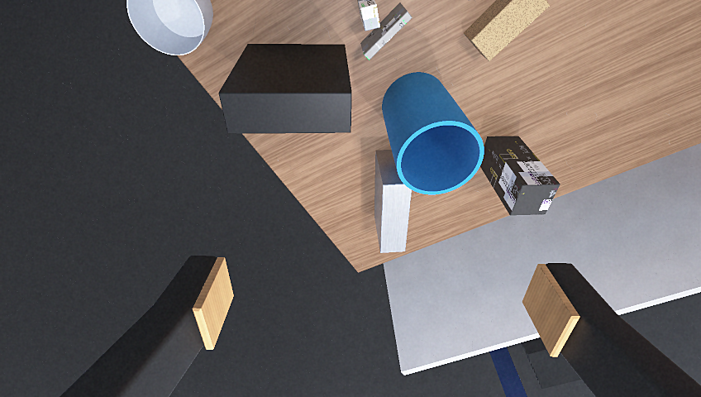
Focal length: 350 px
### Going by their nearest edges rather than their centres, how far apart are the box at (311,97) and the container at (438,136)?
around 6.0 centimetres

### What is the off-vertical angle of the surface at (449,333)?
around 0°

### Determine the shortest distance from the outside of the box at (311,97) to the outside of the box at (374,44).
around 2.0 centimetres

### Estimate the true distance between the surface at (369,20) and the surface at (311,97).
around 12.3 centimetres

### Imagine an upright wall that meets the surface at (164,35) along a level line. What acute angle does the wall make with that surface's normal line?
around 84°

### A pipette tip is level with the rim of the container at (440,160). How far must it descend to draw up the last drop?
around 14.5 centimetres

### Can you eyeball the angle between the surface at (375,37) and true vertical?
around 1°

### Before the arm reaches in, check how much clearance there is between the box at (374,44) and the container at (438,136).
around 6.0 centimetres

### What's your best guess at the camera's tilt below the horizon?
around 50°

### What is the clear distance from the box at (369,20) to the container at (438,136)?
around 8.5 centimetres

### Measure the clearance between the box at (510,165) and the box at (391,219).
around 13.2 centimetres

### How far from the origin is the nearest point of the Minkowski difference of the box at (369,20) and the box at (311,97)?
around 3.6 centimetres

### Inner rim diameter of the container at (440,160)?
around 8.8 centimetres

